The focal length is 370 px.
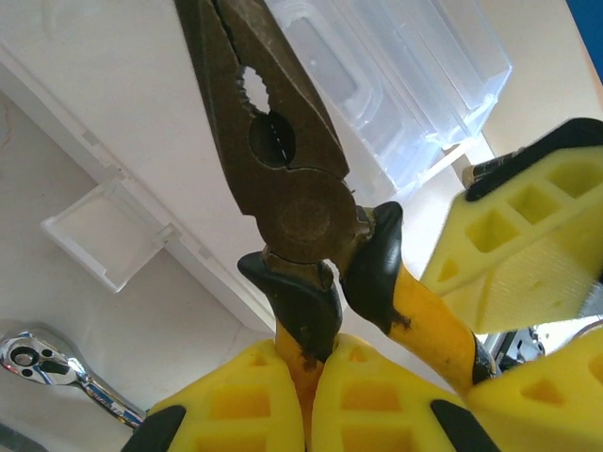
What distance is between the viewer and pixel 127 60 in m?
0.265

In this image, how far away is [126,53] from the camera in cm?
26.6

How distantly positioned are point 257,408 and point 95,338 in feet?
0.650

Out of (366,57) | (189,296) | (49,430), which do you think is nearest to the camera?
(49,430)

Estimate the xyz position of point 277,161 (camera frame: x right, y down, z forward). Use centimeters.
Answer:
(-0.5, -1.2, 7.1)

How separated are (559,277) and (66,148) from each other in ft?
0.866

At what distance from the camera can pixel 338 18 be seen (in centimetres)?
40.0

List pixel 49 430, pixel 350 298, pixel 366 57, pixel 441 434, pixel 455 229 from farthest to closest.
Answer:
pixel 366 57 > pixel 49 430 > pixel 455 229 > pixel 350 298 > pixel 441 434

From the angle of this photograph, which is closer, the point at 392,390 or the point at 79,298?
the point at 392,390

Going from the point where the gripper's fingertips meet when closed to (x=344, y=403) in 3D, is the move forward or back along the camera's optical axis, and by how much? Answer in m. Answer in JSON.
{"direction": "back", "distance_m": 0.024}

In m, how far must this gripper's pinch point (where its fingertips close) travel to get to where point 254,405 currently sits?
0.025

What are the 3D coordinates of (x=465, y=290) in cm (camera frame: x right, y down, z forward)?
(4.0, 1.6, 9.1)

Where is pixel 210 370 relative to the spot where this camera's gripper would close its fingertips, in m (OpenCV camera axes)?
(-0.066, 0.067, 0.167)

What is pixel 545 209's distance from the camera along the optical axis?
0.090 meters

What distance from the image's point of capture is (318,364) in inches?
3.14

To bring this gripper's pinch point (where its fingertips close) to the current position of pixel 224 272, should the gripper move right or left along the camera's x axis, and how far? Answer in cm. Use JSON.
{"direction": "left", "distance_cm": 4.5}

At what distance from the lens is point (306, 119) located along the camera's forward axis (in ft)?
0.219

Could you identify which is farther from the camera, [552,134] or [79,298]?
[79,298]

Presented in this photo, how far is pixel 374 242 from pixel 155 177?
22.5cm

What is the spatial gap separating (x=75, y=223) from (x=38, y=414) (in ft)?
0.368

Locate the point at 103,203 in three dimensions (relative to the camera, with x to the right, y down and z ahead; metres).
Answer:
(-0.106, -0.012, 0.197)

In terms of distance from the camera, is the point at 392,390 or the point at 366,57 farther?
the point at 366,57

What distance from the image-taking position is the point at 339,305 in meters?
0.081

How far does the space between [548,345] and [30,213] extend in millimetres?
624

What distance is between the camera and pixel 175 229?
0.198m

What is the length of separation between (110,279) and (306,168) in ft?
0.521

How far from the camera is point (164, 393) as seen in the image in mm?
241
